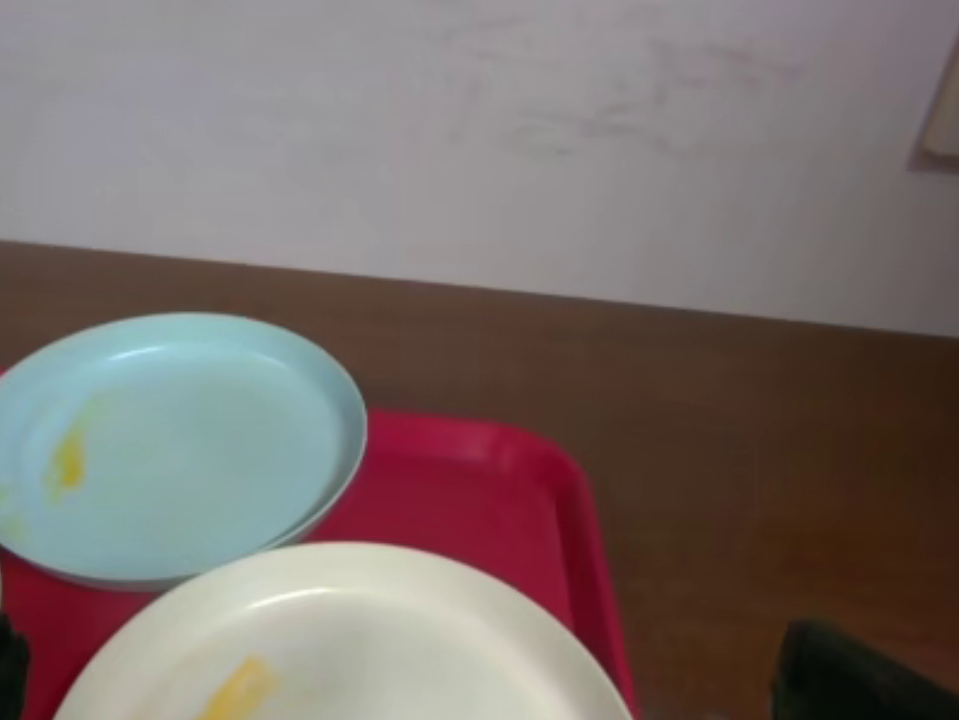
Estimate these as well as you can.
### Select left or right: where is the gripper relative to the white plate at (440, 704) in the picture?
A) left
B) right
A

### Would the fingertips undershoot the level of the white plate at (440, 704) were the gripper moved 7 centimeters forward along its axis?
A) Yes
B) No
A

